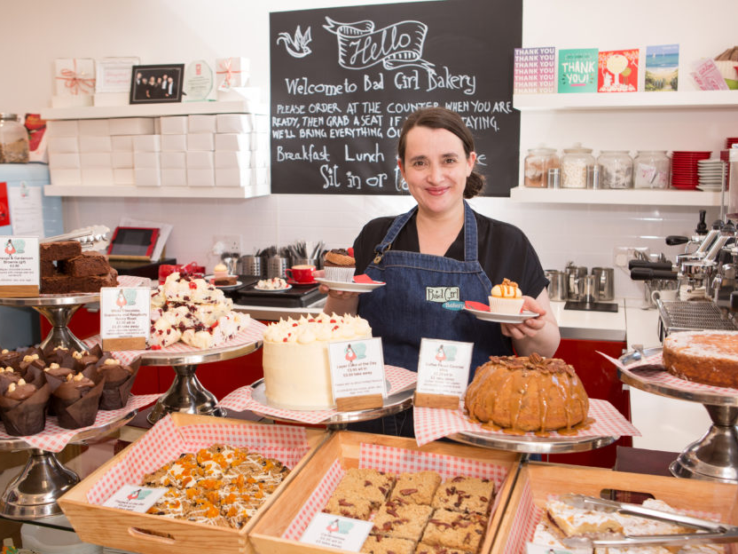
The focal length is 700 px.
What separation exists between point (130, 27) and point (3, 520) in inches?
164

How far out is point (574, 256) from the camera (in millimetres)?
4388

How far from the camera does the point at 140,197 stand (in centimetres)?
523

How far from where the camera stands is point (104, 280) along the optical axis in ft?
8.96

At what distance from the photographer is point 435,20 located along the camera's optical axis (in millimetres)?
4416

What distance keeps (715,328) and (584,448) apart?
4.78 feet

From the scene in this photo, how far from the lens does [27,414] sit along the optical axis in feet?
5.28

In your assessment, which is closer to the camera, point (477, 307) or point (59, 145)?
point (477, 307)

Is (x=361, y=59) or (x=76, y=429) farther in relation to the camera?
(x=361, y=59)

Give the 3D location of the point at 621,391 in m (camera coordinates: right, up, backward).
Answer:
(1.32, -0.60, -3.60)

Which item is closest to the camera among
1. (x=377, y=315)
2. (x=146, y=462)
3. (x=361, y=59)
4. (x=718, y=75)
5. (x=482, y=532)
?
(x=482, y=532)

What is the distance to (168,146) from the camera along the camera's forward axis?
15.3 ft

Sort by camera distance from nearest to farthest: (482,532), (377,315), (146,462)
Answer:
(482,532) < (146,462) < (377,315)

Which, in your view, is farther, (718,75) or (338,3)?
(338,3)

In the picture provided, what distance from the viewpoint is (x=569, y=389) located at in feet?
5.14

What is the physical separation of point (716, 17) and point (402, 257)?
9.06ft

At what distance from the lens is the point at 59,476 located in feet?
5.58

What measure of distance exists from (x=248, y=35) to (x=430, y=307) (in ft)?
10.5

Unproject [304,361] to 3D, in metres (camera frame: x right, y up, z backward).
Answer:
(-0.16, -0.21, -1.75)

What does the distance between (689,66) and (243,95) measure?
274 centimetres

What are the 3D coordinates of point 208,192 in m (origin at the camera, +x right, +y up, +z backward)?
(-1.06, 0.56, -4.63)

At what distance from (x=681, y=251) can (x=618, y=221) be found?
410 millimetres

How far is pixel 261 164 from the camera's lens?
4.77 meters
